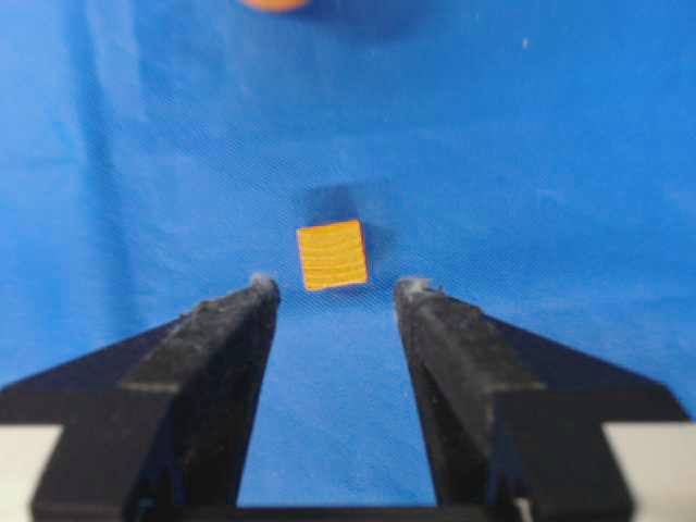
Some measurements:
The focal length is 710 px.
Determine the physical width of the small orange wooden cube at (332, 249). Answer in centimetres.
About 2.5cm.
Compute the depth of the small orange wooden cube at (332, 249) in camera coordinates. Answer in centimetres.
The camera is 27.7cm from the small orange wooden cube at (332, 249).
